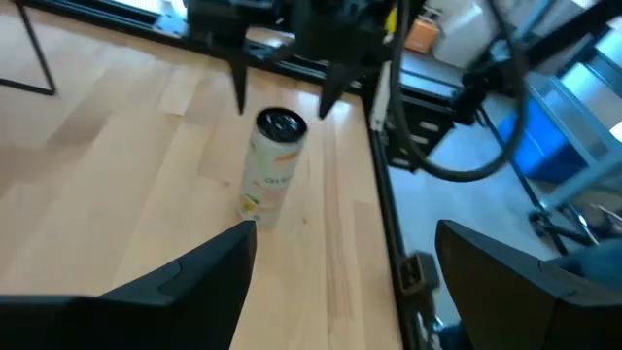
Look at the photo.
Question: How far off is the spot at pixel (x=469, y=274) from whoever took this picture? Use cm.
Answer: 8.3

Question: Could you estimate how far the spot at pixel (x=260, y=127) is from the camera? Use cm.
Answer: 31.6

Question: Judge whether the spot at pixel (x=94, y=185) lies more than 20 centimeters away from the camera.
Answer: Yes

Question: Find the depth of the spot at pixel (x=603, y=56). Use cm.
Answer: 209.1

